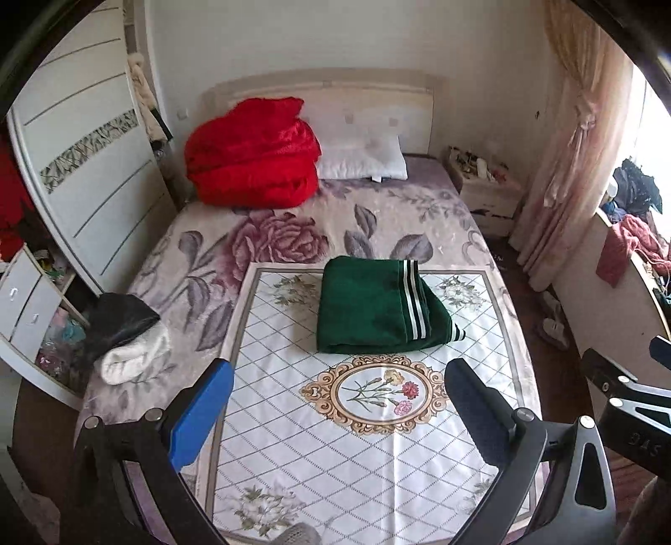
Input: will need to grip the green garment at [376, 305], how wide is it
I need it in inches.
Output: 13.8 inches
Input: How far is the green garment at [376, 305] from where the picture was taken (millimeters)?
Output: 679 millimeters
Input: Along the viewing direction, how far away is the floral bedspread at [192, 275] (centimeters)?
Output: 85.9 centimeters
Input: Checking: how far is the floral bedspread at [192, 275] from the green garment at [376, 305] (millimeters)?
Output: 689 millimeters
